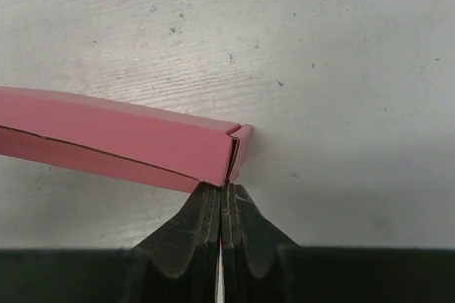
Which way is the pink card located at 142,144 from the gripper, left or right?

left

If we only count the gripper's forward direction, how far is the pink card located at 142,144 from the fingertips?

0.006 m

